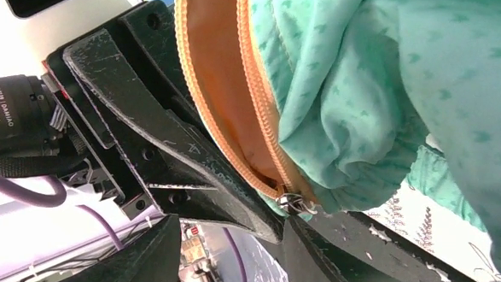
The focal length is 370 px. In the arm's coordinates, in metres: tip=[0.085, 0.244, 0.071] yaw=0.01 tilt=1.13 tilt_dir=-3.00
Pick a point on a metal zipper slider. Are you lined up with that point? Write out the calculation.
Metal zipper slider: at (293, 201)
Where the gripper would land if lowered straight down: (258, 211)
Gap right in the picture ~ 0.012 m
Gap up in the picture ~ 0.023 m
Picture right, in the arm's axes = (cos(yaw), sin(yaw)) = (cos(0.01), sin(0.01)) = (1.000, 0.010)
Picture up, in the arm's axes = (-sin(yaw), cos(yaw)) = (-0.010, 1.000)
Move = gap right * picture right + gap up * picture up = 0.012 * (1.000, 0.010) + 0.023 * (-0.010, 1.000) = (0.012, 0.023) m
Goal = tip + move = (0.085, 0.244) + (0.012, 0.023) = (0.097, 0.267) m
Distance to move = sqrt(0.012**2 + 0.023**2) = 0.026 m
Lined up (within 0.02 m)? 0.026 >= 0.02, so no
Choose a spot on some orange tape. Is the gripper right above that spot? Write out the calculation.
Orange tape: at (258, 91)
Where the gripper would land if lowered straight down: (258, 211)
Gap right in the picture ~ -0.007 m
Gap up in the picture ~ 0.060 m
Picture right, in the arm's axes = (cos(yaw), sin(yaw)) = (cos(0.01), sin(0.01)) = (1.000, 0.010)
Picture up, in the arm's axes = (-sin(yaw), cos(yaw)) = (-0.010, 1.000)
Move = gap right * picture right + gap up * picture up = -0.007 * (1.000, 0.010) + 0.060 * (-0.010, 1.000) = (-0.008, 0.060) m
Goal = tip + move = (0.085, 0.244) + (-0.008, 0.060) = (0.077, 0.304) m
Distance to move = sqrt((-0.008)**2 + 0.060**2) = 0.061 m
Lined up (within 0.02 m)? 0.061 >= 0.02, so no
